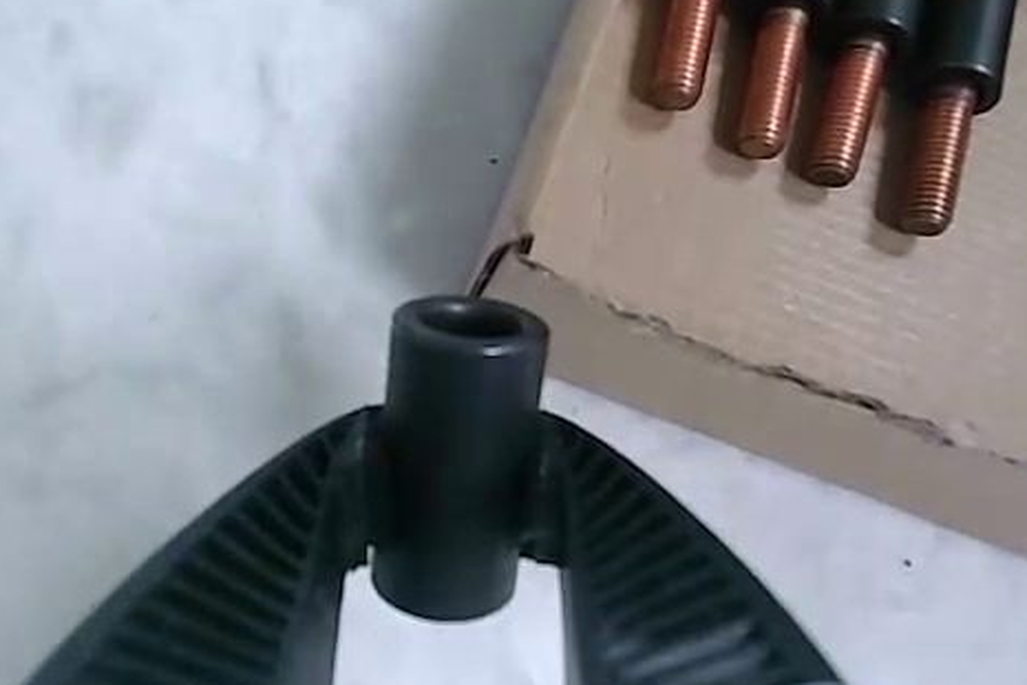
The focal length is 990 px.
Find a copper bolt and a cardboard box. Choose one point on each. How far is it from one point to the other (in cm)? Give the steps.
Copper bolt: pixel (941, 129), depth ≈ 19.7 cm
Cardboard box: pixel (981, 376), depth ≈ 19.4 cm
Gap in the image plane ≈ 4.9 cm
Depth gap = 19.7 - 19.4 = 0.3 cm
Total distance = √(gap in the image plane² + depth gap²) = √(4.9² + 0.3²) = 4.9 cm
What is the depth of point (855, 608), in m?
0.176
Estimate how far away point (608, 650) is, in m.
0.087
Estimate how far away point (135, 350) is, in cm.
17.0
